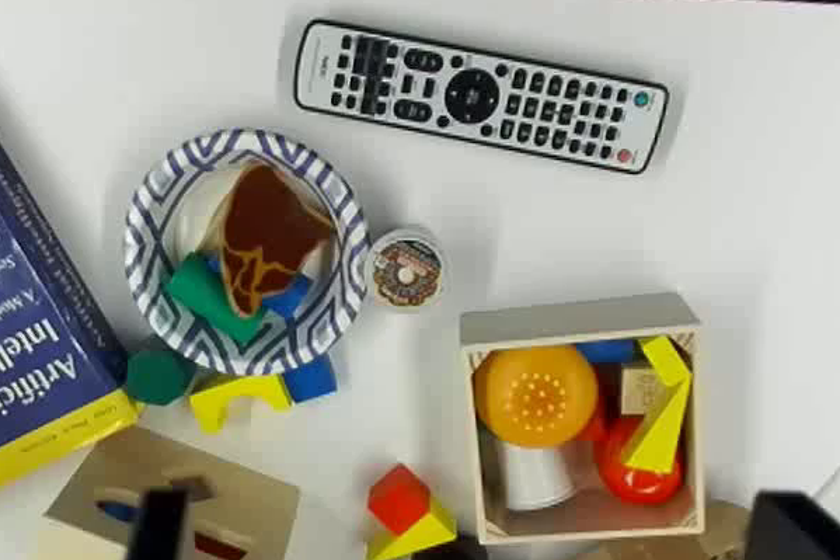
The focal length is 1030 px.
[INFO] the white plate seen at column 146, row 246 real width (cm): 15
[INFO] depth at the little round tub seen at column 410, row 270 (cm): 60
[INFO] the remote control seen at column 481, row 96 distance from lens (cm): 58
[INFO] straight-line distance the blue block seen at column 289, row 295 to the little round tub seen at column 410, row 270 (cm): 8
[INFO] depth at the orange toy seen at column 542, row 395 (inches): 24
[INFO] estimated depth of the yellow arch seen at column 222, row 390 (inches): 26
